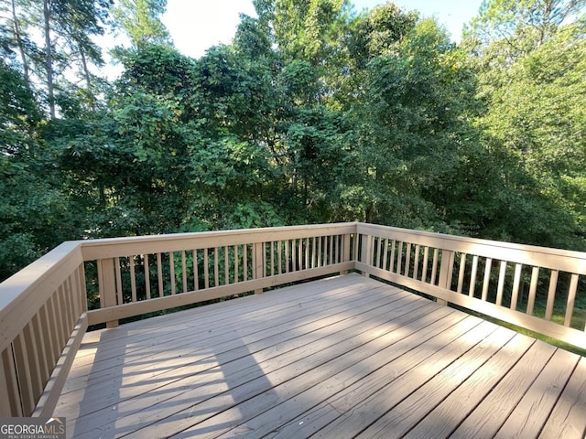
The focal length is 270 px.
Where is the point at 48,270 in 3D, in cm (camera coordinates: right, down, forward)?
(-130, 27, 144)

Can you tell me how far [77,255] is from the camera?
2047 millimetres

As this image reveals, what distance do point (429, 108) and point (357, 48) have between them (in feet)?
12.6

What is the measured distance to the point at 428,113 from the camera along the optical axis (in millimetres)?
5359

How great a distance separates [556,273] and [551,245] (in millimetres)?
6818

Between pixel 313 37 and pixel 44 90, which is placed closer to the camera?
pixel 44 90

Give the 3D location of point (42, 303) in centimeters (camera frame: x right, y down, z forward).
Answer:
(-124, 42, 134)

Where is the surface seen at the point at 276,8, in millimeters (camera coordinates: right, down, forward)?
(-479, -5972, 7652)

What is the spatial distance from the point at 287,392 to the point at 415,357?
3.23 ft

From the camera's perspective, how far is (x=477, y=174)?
7.09 m

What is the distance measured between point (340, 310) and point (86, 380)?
2.02 metres

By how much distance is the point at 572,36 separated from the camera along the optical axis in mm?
7727

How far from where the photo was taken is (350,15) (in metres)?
8.37

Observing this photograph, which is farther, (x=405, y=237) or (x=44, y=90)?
(x=44, y=90)

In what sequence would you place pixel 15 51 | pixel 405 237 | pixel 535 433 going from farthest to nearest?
pixel 15 51 → pixel 405 237 → pixel 535 433

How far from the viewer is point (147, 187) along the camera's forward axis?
5340mm

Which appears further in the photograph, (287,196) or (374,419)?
(287,196)

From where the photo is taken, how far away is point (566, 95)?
20.4 feet

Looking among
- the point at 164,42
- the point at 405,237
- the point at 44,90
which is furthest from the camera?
the point at 164,42

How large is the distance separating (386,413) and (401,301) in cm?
166

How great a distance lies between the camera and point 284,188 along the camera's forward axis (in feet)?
20.3

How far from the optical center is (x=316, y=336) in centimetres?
220

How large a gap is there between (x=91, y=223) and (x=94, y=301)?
127 cm
